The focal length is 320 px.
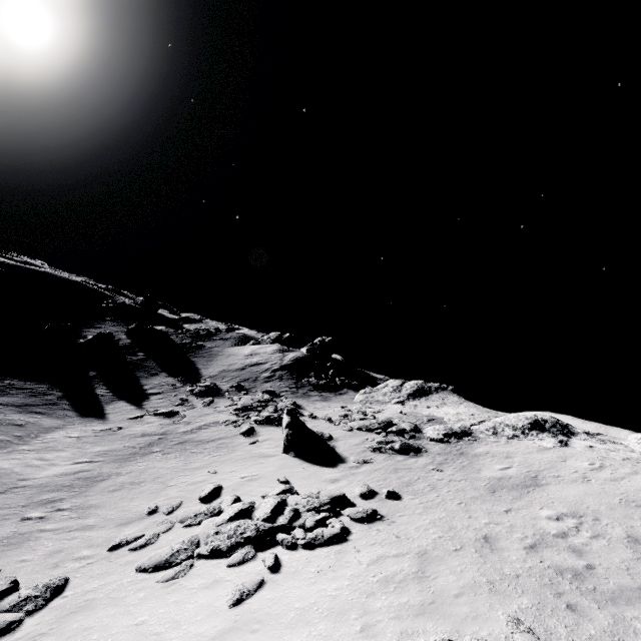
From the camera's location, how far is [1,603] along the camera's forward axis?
8258mm

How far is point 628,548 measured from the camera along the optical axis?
8992 millimetres

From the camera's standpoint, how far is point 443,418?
78.3ft

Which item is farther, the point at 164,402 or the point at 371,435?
the point at 164,402

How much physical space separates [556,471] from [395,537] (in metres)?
9.68

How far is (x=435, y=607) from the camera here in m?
6.96

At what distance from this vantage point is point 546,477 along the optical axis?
14008mm

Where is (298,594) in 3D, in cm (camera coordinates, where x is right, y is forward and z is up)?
(-52, 780, -666)

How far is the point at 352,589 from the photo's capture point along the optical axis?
7766mm

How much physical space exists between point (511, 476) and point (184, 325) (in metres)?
49.9

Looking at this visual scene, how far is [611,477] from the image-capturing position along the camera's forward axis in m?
13.7

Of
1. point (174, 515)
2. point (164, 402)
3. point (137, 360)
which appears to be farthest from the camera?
point (137, 360)

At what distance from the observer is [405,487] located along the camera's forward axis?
13484 millimetres

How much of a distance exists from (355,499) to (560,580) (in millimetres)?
6812

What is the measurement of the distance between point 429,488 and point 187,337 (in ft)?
133

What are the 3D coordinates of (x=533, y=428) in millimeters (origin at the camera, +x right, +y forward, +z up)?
(13292, 20016, -6724)

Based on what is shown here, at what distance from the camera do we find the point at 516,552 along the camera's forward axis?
883 centimetres

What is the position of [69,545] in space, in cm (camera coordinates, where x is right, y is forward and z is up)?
(-857, 1095, -768)

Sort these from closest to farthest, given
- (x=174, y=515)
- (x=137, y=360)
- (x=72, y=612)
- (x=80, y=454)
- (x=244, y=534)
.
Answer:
(x=72, y=612) < (x=244, y=534) < (x=174, y=515) < (x=80, y=454) < (x=137, y=360)

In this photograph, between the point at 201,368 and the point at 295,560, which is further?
the point at 201,368

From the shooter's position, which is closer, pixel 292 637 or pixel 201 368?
pixel 292 637

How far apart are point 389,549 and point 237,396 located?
22544 mm

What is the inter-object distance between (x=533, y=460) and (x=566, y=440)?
14.3 feet
